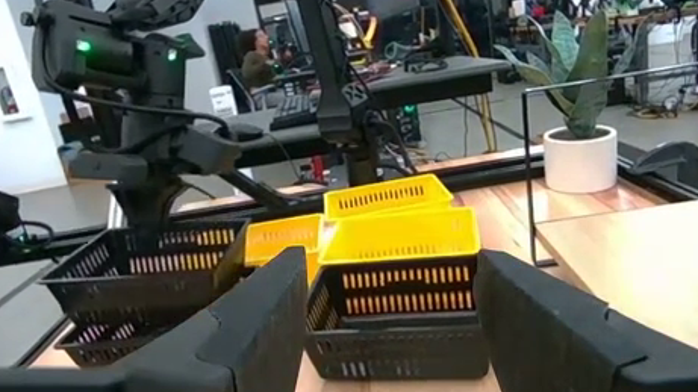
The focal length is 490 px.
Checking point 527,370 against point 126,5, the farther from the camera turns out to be point 126,5.
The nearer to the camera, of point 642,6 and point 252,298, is point 252,298.
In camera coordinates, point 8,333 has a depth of 233 cm.
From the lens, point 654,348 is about 6 cm away.
